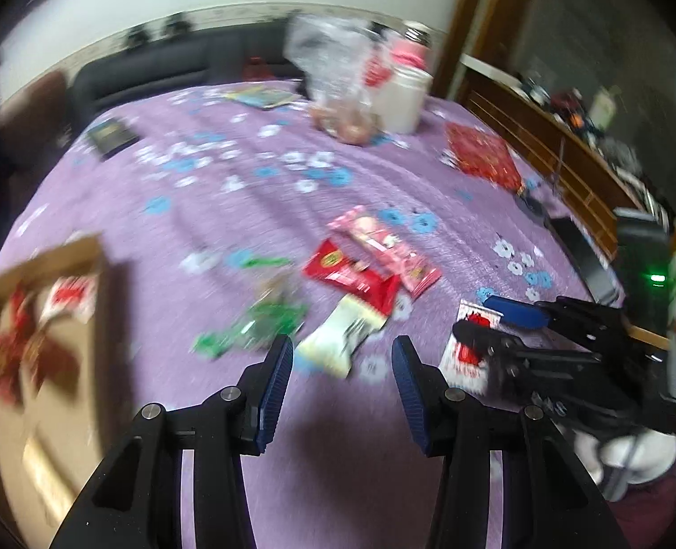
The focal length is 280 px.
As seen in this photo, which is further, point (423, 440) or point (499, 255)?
point (499, 255)

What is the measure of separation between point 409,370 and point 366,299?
0.103 metres

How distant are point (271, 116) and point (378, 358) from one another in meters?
0.368

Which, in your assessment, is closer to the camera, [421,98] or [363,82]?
[363,82]

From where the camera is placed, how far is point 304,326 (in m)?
0.182

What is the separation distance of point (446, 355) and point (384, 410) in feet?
0.206

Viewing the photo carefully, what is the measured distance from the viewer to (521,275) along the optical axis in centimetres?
24.5

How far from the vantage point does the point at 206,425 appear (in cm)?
6.2

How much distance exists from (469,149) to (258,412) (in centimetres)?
46.8

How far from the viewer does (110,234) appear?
19.4 cm

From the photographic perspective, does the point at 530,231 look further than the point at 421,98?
No

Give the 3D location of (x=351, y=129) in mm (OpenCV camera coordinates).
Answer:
(17, -186, 317)

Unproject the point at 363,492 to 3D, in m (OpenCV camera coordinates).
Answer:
(0.014, 0.127, 0.123)

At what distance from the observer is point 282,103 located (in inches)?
15.19

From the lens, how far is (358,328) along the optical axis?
17.3cm

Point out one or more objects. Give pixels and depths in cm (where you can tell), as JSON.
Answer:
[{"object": "box", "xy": [46, 343]}, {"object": "beige packet", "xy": [340, 337], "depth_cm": 16.4}]

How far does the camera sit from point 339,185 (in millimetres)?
273

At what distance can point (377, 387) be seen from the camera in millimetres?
165
